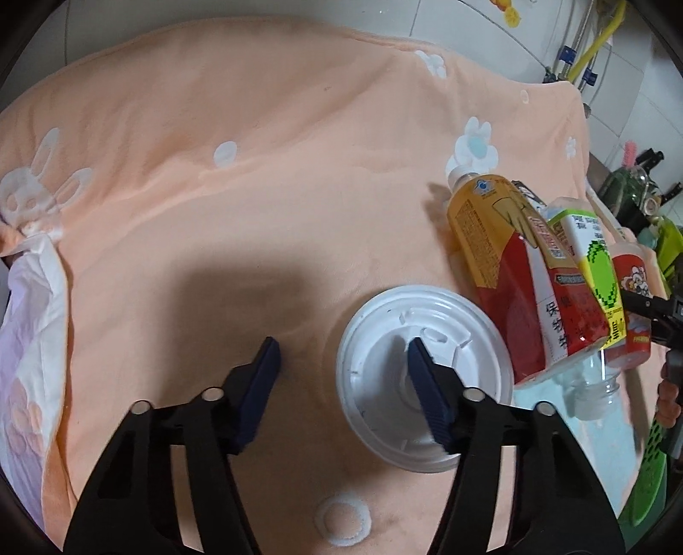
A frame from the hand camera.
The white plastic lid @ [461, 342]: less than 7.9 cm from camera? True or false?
false

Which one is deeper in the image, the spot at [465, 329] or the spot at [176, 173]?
the spot at [176, 173]

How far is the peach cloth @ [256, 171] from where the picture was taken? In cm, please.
about 19.5 cm

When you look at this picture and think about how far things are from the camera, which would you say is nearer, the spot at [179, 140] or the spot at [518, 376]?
the spot at [518, 376]

